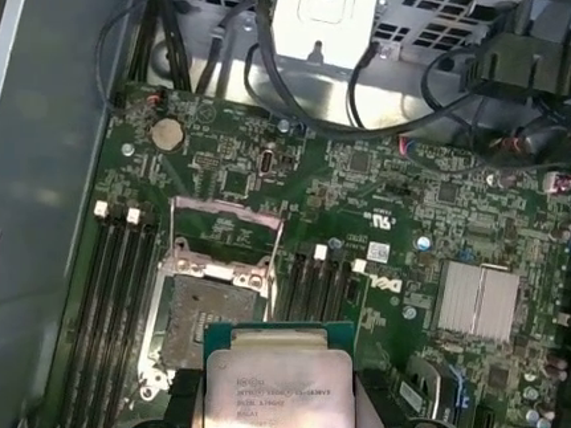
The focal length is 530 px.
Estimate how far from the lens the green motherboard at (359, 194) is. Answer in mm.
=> 336 mm
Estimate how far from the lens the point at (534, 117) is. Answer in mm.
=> 333 mm
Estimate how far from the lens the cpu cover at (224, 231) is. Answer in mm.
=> 331 mm
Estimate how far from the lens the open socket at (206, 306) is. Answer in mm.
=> 327 mm
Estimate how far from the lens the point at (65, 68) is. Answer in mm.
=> 250 mm
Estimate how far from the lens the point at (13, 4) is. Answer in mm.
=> 181 mm
